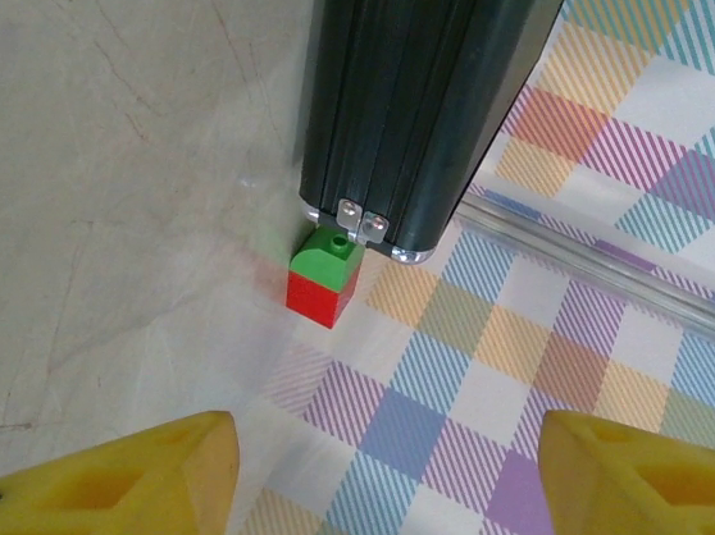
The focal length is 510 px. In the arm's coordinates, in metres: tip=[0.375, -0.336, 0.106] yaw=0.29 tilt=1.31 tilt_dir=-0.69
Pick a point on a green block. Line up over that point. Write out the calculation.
Green block: pixel (328, 257)
Where the gripper would land: (10, 251)
Offset right in the picture ~ 0.042 m
Offset up in the picture ~ -0.159 m
Picture right, in the arm's axes = (cos(yaw), sin(yaw)) = (cos(0.29), sin(0.29)) = (0.958, 0.286)
Picture up, in the arm's axes = (-sin(yaw), cos(yaw)) = (-0.286, 0.958)
Move = offset right * picture right + offset up * picture up = 0.042 * (0.958, 0.286) + (-0.159) * (-0.286, 0.958) = (0.086, -0.140) m
New position = tip + move = (0.375, -0.336) + (0.086, -0.140) = (0.461, -0.476) m
Length of the move = sqrt(0.086**2 + (-0.140)**2) = 0.164 m
Already lined up (within 0.02 m)? 0.164 >= 0.02, so no
